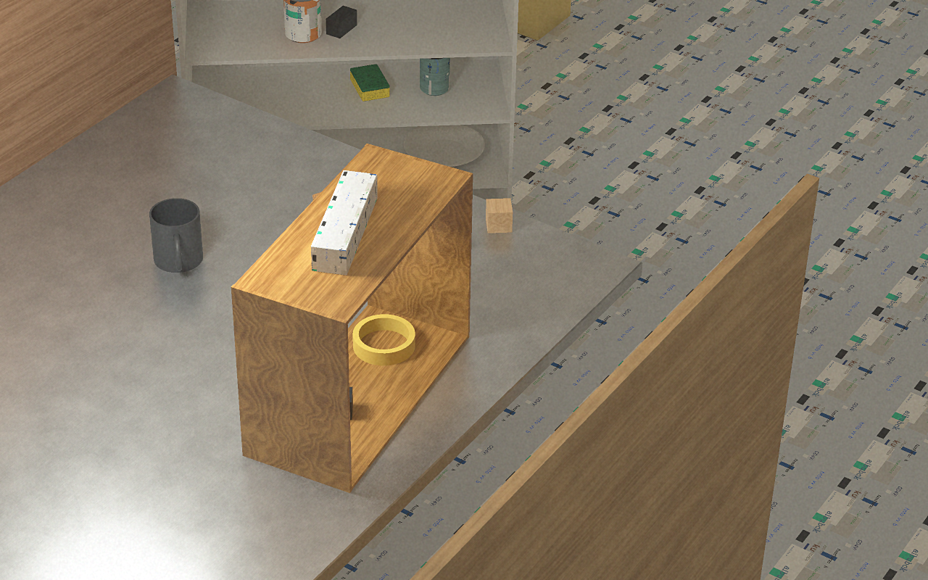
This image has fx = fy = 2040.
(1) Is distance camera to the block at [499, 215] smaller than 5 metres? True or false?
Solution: true
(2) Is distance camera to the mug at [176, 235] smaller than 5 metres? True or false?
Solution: true
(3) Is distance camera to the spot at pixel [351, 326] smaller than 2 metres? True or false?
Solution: false
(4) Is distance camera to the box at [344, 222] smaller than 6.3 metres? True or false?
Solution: true
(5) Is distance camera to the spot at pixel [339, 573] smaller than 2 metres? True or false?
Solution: false
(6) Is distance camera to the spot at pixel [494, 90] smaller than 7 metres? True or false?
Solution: true
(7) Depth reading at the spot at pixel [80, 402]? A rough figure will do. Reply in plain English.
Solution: The camera sees the spot at pixel [80, 402] at a depth of 3.0 metres.
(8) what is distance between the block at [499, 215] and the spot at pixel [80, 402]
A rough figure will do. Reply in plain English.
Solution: The distance from the block at [499, 215] to the spot at pixel [80, 402] is 0.8 metres.
